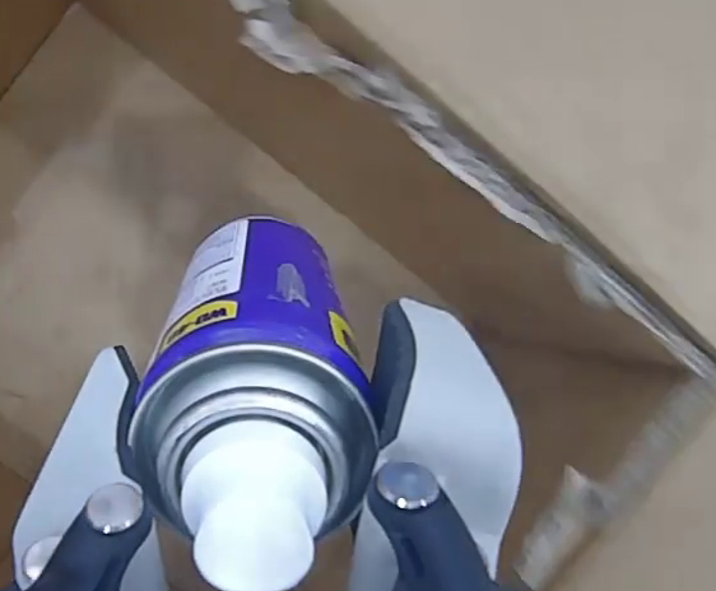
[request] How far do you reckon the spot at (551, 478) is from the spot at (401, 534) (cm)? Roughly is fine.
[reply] roughly 16 centimetres
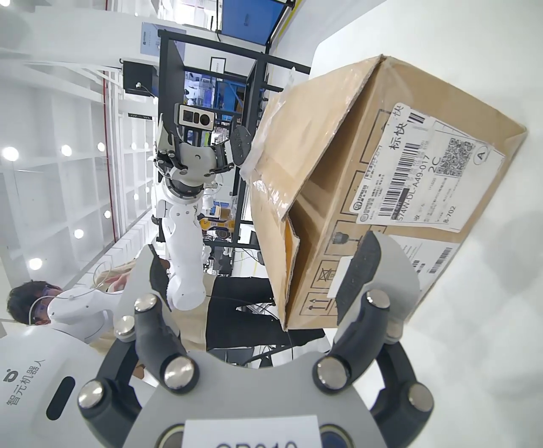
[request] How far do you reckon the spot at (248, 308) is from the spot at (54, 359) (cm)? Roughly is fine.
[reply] roughly 79 centimetres
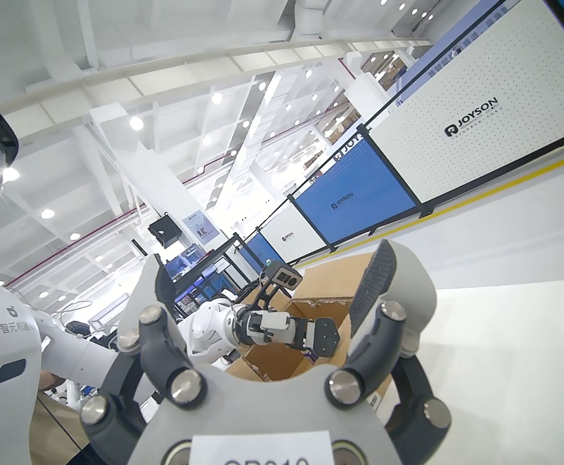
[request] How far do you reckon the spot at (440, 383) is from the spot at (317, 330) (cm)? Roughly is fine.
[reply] roughly 23 centimetres
